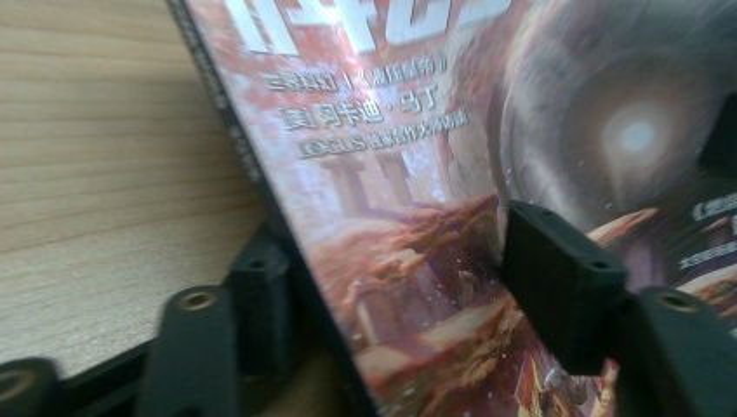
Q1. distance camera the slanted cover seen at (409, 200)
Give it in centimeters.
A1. Estimated at 9.2 cm.

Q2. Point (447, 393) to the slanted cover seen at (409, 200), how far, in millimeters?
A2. It's about 45 mm.

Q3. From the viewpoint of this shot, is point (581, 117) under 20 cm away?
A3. yes

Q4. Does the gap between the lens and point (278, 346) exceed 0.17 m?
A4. no

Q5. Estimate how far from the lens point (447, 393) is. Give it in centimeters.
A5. Around 8.5 cm.

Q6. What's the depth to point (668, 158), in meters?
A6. Estimated at 0.119 m.

